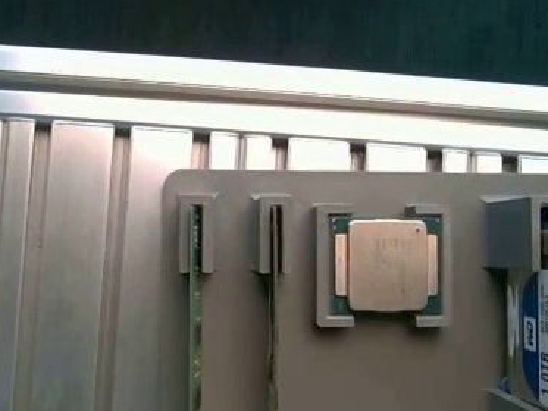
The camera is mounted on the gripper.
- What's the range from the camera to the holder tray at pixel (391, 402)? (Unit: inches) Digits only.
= 11.3
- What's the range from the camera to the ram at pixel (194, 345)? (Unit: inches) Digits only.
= 10.2
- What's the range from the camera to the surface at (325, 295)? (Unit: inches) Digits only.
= 10.9
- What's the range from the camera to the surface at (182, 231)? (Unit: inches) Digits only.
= 10.2
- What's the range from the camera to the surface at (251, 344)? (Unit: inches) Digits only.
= 11.0
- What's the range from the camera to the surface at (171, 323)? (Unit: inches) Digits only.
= 11.0
